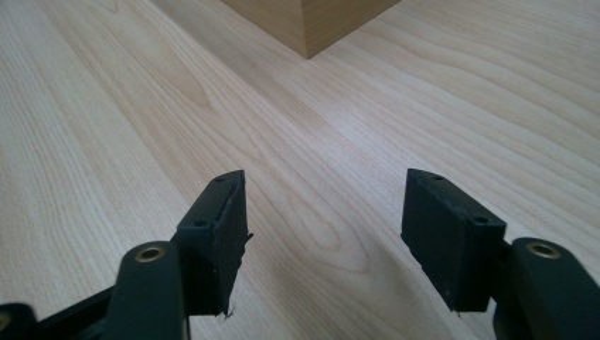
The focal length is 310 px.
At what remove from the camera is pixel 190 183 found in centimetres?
14.5

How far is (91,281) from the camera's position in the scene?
12.6 cm

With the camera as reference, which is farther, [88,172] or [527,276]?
[88,172]

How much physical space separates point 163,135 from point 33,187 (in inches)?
2.71

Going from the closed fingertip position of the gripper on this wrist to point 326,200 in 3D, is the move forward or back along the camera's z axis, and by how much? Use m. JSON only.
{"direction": "forward", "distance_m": 0.020}

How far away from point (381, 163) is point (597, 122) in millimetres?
99

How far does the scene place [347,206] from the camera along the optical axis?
130 mm

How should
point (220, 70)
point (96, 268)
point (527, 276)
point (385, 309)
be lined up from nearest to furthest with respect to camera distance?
1. point (527, 276)
2. point (385, 309)
3. point (96, 268)
4. point (220, 70)

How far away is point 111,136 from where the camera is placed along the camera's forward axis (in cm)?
16.7

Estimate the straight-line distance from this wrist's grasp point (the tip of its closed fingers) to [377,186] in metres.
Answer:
0.033

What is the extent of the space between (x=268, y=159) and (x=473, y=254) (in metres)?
0.098

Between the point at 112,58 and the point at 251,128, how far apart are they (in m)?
0.122

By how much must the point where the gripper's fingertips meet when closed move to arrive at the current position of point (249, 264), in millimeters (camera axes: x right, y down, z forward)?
(-28, 29, 10)

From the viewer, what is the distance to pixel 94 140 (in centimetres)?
16.6

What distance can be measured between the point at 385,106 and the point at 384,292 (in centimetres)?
9.0

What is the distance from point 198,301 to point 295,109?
11.3 cm

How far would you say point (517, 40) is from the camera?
0.561ft

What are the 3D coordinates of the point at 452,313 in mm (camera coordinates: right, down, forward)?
(53, 49, 105)

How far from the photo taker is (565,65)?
15.7 centimetres

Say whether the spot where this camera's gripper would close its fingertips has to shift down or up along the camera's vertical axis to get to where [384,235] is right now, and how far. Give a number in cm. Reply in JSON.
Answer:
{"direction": "down", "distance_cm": 1.8}

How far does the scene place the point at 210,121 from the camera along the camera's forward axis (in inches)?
6.48

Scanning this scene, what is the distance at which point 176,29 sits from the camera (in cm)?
21.5

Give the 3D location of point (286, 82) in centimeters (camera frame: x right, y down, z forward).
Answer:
(-0.7, -5.0, 17.3)

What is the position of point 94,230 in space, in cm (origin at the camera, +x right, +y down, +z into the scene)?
(-9.2, 2.7, 13.8)

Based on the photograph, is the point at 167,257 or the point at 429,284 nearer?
the point at 167,257

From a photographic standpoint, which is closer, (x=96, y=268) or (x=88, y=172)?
(x=96, y=268)

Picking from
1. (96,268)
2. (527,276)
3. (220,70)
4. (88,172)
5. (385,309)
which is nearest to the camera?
(527,276)
